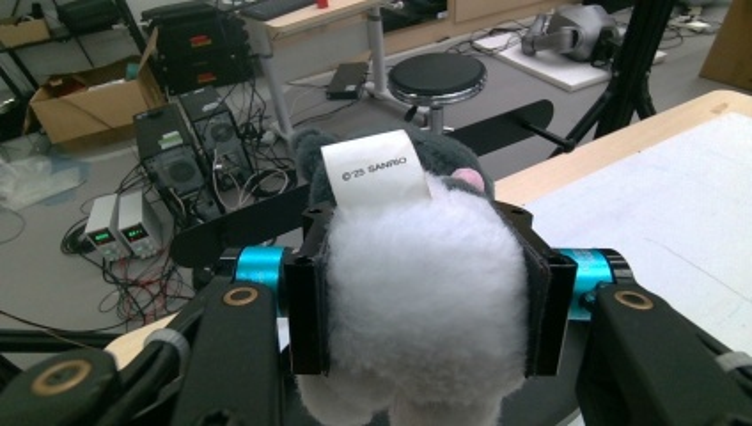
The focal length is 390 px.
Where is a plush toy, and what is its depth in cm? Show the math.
Position in the image: (426, 276)
Edge pixels: (327, 266), (525, 306)
Size in pixels = sqrt((525 - 327)**2 + (306 - 266)**2) = 202 px
Real size ~ 4.0 cm
Distance = focal length * real size / size in pixels = 390 * 4.0 / 202 = 7.7 cm
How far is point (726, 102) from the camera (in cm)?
61.8
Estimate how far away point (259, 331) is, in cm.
6.1
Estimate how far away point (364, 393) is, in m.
0.078
